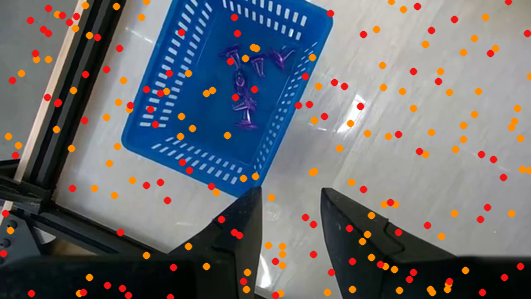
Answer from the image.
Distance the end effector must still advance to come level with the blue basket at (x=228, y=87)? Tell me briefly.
15.8 centimetres more.
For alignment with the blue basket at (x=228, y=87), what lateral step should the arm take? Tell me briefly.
Probably 4.7 centimetres to the left.
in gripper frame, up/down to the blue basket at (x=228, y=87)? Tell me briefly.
Roughly 2.6 centimetres up.
